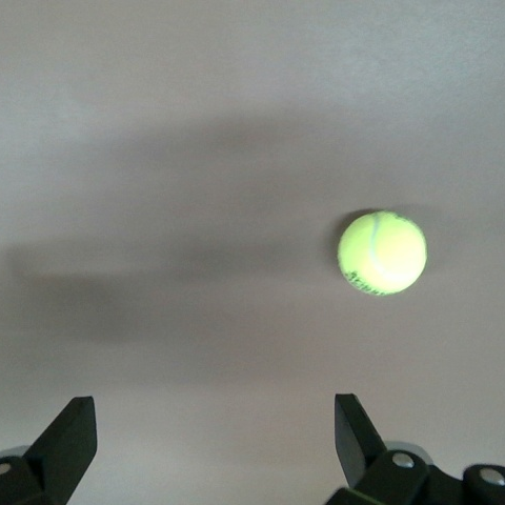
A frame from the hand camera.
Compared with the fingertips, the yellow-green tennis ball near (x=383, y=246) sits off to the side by 11.8cm to the right.
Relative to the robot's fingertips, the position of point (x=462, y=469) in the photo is lower.
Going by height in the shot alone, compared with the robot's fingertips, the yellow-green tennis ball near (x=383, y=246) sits higher.
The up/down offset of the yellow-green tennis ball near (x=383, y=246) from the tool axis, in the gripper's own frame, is 4.9cm up.
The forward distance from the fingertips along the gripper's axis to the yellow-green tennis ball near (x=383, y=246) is 14.6cm.
